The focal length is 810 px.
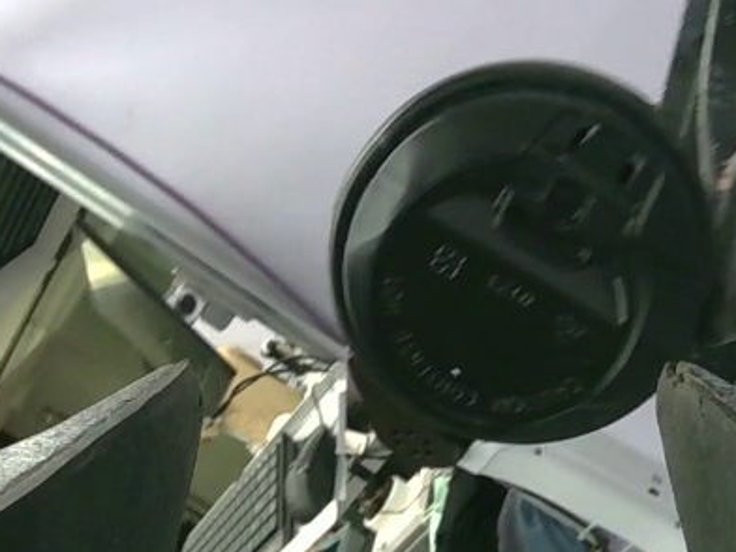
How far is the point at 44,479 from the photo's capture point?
9.5 cm

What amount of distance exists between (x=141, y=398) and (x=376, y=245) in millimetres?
62

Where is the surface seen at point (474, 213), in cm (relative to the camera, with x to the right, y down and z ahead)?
(2.2, -1.3, 16.5)

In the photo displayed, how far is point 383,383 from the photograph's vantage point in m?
0.188

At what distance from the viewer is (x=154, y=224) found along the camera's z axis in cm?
87.2

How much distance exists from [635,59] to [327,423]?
0.462 m

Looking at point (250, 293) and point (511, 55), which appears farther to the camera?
point (250, 293)

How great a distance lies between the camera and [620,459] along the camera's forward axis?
54.6 cm

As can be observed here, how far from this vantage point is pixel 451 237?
0.544 feet

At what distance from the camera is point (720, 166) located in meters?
0.210

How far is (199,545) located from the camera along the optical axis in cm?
106.0

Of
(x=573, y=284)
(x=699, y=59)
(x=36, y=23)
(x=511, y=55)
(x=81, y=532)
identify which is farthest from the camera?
(x=36, y=23)

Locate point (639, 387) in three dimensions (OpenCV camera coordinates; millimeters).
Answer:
(60, 25, 175)

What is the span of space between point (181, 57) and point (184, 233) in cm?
18.1

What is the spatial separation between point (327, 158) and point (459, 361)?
26.38 inches

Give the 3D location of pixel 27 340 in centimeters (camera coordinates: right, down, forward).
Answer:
(-218.0, 42.1, 541.3)

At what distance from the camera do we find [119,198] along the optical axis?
87.2 cm

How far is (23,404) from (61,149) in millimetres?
5026

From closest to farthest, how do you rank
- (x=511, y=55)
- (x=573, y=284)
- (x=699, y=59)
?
(x=573, y=284) → (x=699, y=59) → (x=511, y=55)

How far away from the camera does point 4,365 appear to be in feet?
17.764

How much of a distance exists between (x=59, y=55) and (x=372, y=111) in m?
0.325

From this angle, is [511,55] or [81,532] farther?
[511,55]
